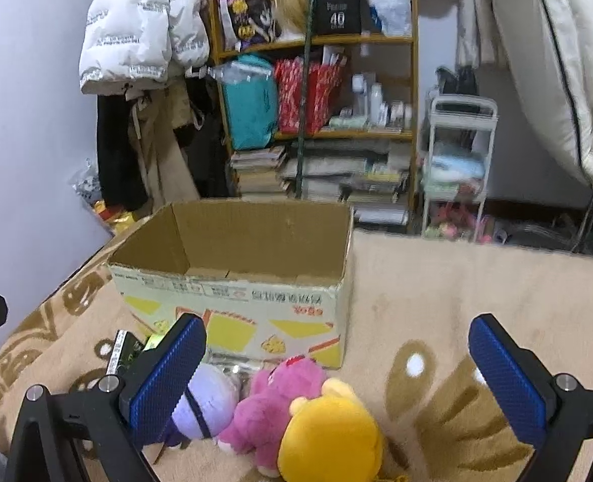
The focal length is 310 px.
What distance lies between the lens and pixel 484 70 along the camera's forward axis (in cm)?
89.8

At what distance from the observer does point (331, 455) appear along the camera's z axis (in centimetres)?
18.7

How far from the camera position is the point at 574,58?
0.35 meters

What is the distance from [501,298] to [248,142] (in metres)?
0.95

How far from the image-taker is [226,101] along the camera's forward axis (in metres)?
1.02

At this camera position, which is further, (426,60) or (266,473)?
(426,60)

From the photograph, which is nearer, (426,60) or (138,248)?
(138,248)

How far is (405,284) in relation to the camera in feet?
1.26

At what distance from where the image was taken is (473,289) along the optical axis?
1.165ft

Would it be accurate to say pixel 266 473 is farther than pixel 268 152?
No

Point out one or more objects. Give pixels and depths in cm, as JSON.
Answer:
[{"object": "magenta bear", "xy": [279, 396], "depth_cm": 24.1}, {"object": "patterned blanket", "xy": [566, 305], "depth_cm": 28.9}, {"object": "cream recliner", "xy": [566, 58], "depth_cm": 36.6}, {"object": "white cart", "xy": [458, 154], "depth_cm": 88.2}, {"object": "open cardboard box", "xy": [238, 285], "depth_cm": 25.4}, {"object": "purple doll", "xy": [210, 399], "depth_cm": 22.4}]

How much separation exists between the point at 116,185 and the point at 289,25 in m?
0.84

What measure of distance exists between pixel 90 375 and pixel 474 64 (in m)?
1.29

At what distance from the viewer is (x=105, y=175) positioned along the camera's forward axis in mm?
993

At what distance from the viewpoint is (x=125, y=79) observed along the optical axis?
0.69 metres

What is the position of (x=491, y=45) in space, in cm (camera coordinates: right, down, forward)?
(63.4, -66.1, 73.9)

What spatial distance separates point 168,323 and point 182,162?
36.71 inches

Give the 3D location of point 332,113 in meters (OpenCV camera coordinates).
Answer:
(0.119, -0.451, 1.039)
